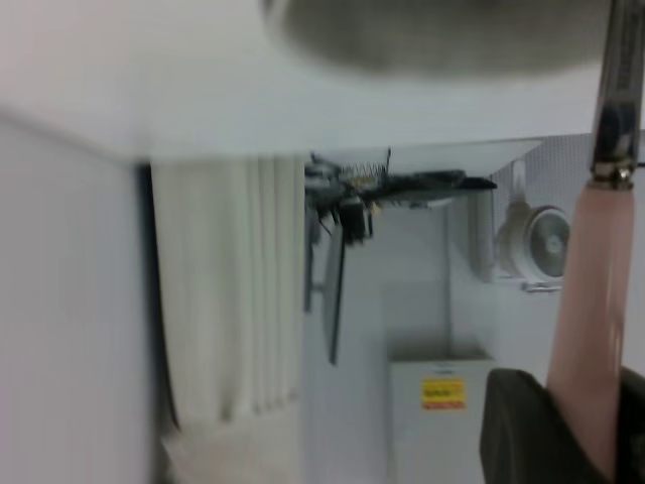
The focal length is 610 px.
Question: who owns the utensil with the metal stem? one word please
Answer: unknown

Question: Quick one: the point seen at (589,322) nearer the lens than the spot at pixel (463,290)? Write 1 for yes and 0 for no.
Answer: 1

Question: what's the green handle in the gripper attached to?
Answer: the handle's pink, not green; it's attached to a shiny metal part

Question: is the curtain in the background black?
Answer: no, it's off-white

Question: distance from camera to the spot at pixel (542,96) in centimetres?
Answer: Looks like 50.8 centimeters.

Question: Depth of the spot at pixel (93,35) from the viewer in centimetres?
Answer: Looks like 32.8 centimeters.

